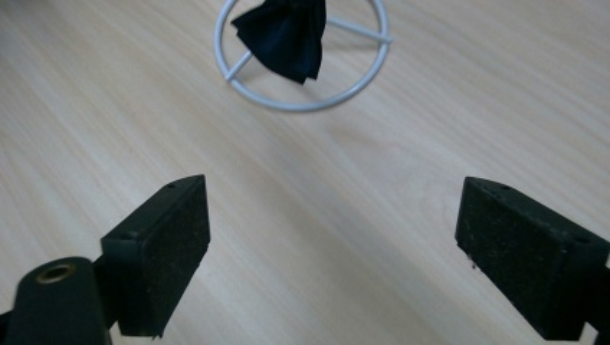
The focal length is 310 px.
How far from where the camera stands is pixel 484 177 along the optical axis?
20.6 centimetres

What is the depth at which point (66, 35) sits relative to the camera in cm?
26.0

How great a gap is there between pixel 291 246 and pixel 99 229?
13.2 centimetres

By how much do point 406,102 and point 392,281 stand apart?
0.12m

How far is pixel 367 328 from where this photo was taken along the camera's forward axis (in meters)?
0.19

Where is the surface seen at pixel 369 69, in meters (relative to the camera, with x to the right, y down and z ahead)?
(0.048, -0.077, 0.231)

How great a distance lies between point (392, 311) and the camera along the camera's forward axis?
188 mm

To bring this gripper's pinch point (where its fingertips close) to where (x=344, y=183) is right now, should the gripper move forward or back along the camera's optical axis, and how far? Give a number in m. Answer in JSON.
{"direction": "forward", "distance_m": 0.098}

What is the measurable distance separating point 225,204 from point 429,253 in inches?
5.36

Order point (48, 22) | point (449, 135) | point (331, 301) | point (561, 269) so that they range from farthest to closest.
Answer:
1. point (48, 22)
2. point (449, 135)
3. point (331, 301)
4. point (561, 269)

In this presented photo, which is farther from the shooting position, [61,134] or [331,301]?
[61,134]

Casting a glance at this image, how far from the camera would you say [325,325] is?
0.616 ft

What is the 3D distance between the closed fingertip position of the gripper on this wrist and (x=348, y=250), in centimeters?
9.8

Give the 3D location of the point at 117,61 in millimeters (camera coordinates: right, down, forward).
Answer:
(-150, -90, 249)

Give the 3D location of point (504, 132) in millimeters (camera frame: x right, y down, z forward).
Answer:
(138, -28, 213)

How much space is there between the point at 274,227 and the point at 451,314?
12.0 cm

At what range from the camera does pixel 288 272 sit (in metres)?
0.20

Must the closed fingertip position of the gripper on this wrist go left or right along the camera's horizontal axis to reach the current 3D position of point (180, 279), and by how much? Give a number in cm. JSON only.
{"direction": "left", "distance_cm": 4.0}

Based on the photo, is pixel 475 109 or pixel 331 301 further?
pixel 475 109

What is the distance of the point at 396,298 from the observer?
190 mm

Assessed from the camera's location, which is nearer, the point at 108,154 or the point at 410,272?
the point at 410,272

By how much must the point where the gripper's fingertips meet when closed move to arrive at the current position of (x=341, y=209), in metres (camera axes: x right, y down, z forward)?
(0.016, 0.015, 0.094)

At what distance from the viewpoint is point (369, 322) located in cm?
18.7

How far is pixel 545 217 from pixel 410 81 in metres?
0.18

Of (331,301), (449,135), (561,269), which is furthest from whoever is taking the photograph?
(449,135)

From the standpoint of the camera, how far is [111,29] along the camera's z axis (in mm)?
258

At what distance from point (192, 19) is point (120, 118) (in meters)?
0.10
